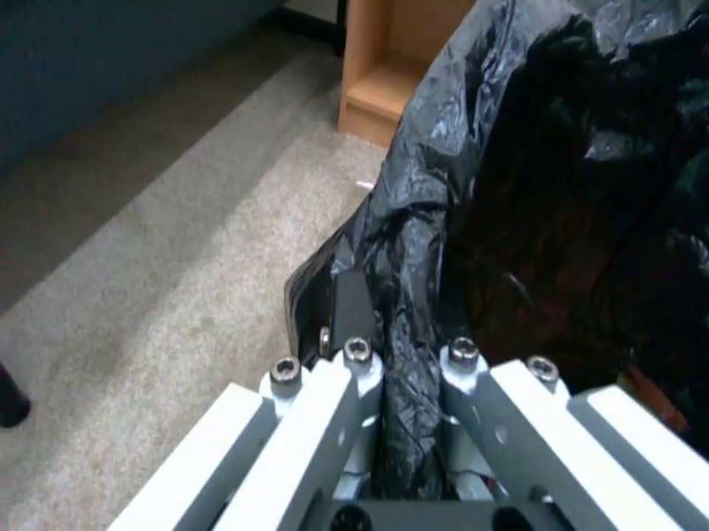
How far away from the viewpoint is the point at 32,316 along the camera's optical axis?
0.440 m

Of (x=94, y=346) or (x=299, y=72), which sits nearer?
(x=94, y=346)

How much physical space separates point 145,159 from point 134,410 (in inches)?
15.26

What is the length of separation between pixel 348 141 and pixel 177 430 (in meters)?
0.525

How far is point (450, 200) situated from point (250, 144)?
25.72 inches

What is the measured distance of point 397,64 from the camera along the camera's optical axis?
2.868 ft

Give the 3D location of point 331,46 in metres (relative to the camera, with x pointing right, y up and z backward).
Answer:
(-0.065, 0.476, -1.046)

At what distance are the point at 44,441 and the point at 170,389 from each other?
0.119 m

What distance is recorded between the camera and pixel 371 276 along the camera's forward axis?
12.2 cm

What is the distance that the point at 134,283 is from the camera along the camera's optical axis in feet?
1.596

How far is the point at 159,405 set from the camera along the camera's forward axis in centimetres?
39.9

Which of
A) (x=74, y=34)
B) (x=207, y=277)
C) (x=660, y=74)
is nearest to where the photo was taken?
(x=660, y=74)

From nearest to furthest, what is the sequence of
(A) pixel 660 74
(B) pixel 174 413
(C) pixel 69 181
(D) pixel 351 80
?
1. (A) pixel 660 74
2. (B) pixel 174 413
3. (C) pixel 69 181
4. (D) pixel 351 80

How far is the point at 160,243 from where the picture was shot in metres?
0.534

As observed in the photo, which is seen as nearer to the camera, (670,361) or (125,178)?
(670,361)

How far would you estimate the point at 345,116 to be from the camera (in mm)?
760

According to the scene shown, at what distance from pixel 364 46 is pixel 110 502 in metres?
0.706

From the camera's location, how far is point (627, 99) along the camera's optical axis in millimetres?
154

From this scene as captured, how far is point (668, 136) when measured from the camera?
16.2 cm

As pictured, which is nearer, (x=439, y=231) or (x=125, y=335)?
(x=439, y=231)

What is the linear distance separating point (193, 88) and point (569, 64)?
0.844m

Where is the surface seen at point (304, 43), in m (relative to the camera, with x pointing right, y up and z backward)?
(-0.142, 0.479, -1.038)

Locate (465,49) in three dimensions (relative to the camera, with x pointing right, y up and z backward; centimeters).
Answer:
(4.2, 6.0, -13.3)
